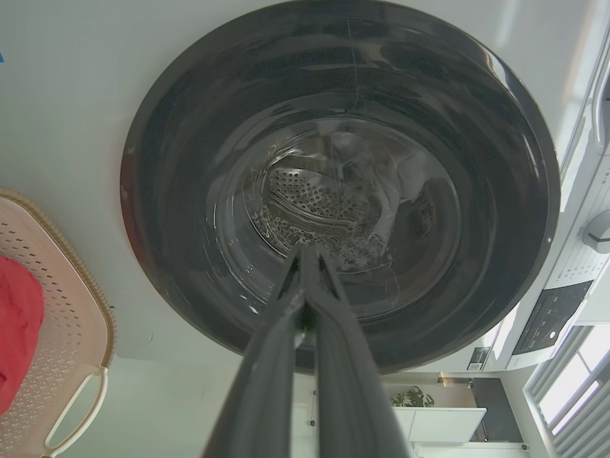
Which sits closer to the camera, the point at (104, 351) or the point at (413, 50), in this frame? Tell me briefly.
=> Closer: the point at (413, 50)
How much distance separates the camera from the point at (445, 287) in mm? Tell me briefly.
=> Its depth is about 395mm.
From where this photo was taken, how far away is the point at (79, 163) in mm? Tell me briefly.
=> 364mm or so.
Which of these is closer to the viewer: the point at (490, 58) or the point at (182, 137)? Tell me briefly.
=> That's the point at (490, 58).
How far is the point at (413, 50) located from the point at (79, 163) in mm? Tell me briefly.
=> Around 381mm, point to point.
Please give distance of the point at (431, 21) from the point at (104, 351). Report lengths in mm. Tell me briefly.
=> About 553mm, straight-line.
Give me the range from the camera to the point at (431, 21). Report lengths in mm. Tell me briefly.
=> That's 239mm.
